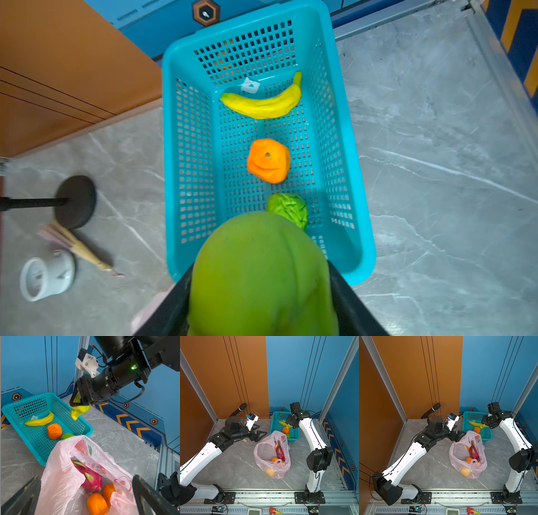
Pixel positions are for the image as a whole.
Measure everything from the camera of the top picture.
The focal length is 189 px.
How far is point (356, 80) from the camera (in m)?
0.336
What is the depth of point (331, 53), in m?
0.244
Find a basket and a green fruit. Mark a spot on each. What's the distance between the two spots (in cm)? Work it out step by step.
Basket: pixel (171, 146), depth ≈ 28.5 cm
Green fruit: pixel (259, 262), depth ≈ 7.1 cm
Offset in the image plane ≈ 14.8 cm
Depth offset = 28.5 − 7.1 = 21.4 cm
Distance = √(offset in the image plane² + depth offset²) = √(14.8² + 21.4²) = 26.0 cm
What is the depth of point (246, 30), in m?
0.291
